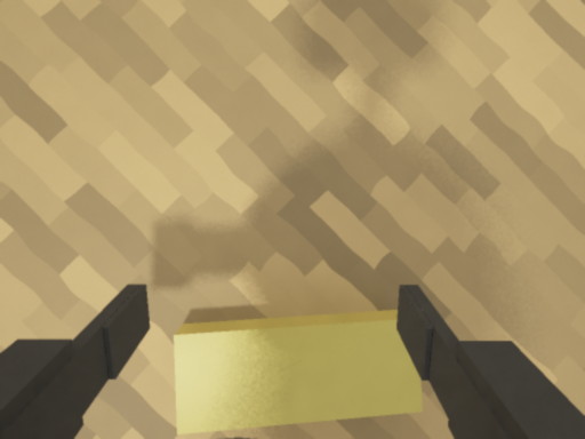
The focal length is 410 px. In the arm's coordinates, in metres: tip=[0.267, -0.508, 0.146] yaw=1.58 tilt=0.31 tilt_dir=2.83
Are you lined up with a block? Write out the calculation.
Block: pixel (291, 370)
Going straight down, the gripper lands at: (267, 290)
Gap right in the image ≈ 0.011 m
Gap up in the image ≈ -0.033 m
Image right, in the arm's axes = (cos(yaw), sin(yaw)) = (cos(1.58), sin(1.58)) = (-0.009, 1.000)
Image up, in the arm's axes = (-sin(yaw), cos(yaw)) = (-1.000, -0.009)
Move = gap right * image right + gap up * image up = 0.011 * (-0.009, 1.000) + (-0.033) * (-1.000, -0.009) = (0.033, 0.011) m
Goal = tip + move = (0.267, -0.508) + (0.033, 0.011) = (0.300, -0.497) m
Distance to move = sqrt(0.033^2 + 0.011^2) = 0.035 m
Lined up (within 0.02 m)? 0.035 >= 0.02, so no
